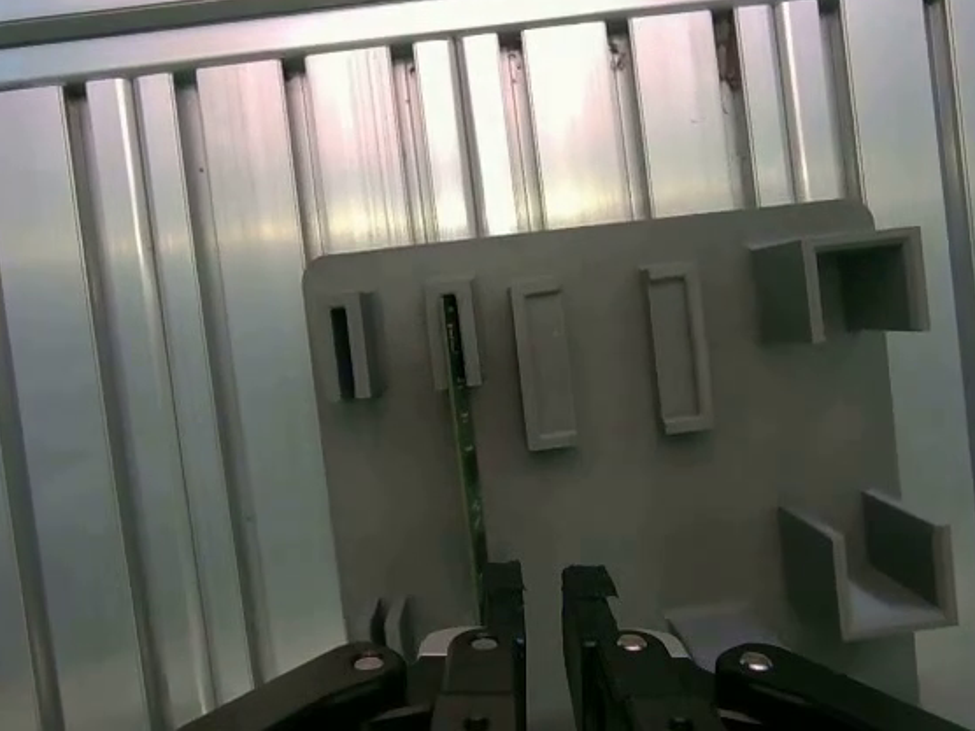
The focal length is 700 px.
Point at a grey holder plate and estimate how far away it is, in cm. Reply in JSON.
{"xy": [649, 432], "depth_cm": 24.8}
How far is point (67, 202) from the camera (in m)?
0.250
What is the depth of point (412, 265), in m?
0.246
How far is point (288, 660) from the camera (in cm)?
25.4
